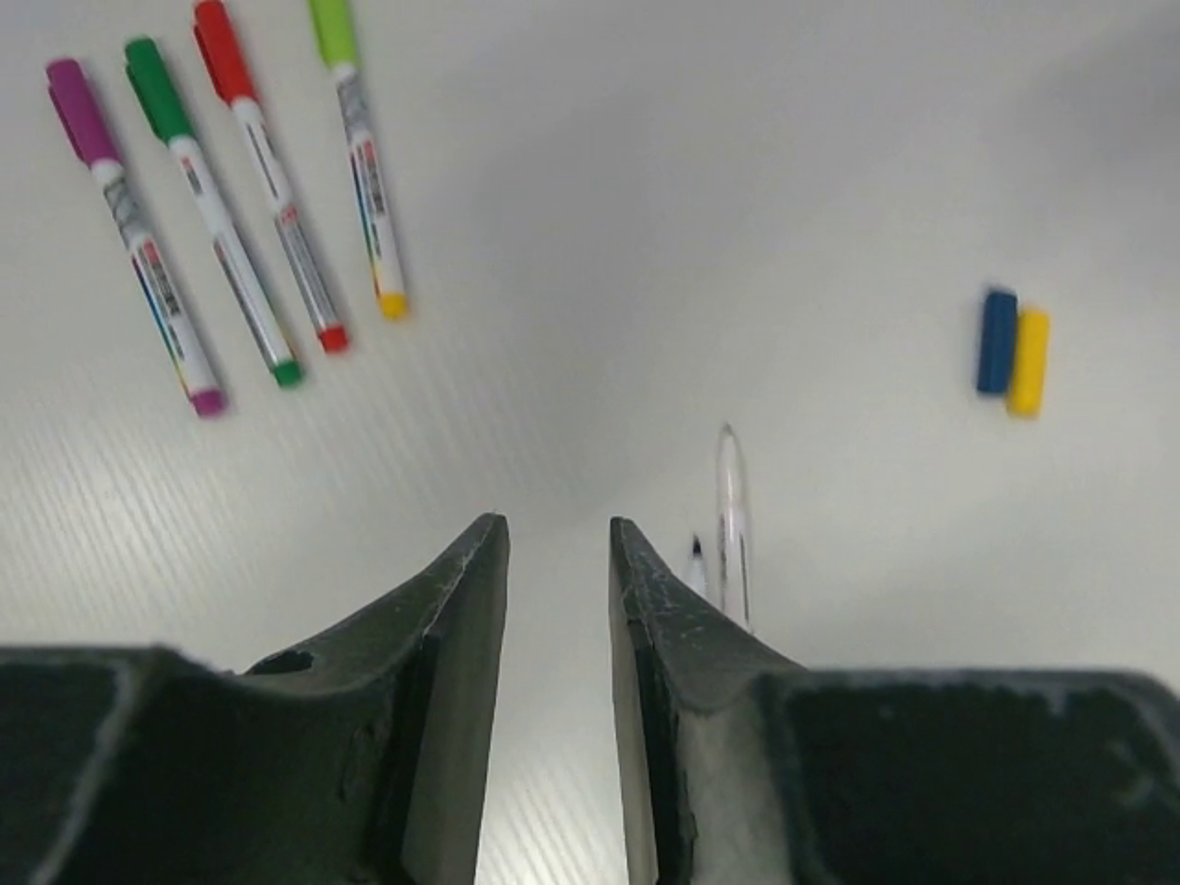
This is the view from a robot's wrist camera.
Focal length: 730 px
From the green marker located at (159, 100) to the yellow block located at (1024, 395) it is 344 millimetres.
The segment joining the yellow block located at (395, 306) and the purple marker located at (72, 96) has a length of 138 millimetres.
